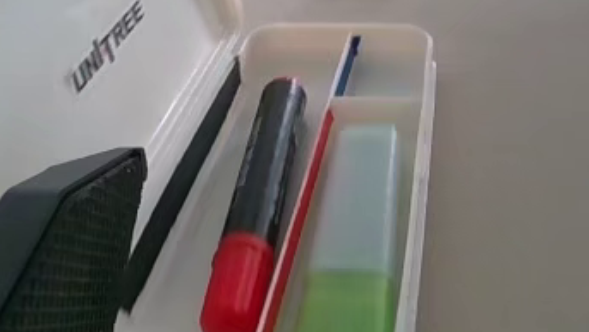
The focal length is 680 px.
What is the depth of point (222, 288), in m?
0.187
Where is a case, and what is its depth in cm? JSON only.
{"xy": [93, 36], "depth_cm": 21.1}
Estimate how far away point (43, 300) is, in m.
0.068
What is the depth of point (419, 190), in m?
0.213
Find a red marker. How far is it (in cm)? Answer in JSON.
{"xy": [234, 301], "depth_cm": 18.3}
